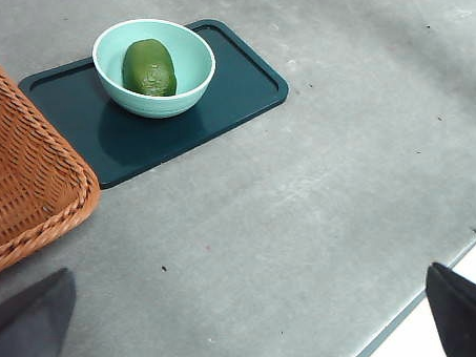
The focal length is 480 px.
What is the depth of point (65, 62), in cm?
53.8
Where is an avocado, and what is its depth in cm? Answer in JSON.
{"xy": [147, 69], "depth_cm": 48.0}
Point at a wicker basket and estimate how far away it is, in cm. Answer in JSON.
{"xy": [17, 189], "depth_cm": 41.6}
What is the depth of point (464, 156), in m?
0.564
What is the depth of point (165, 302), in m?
0.390
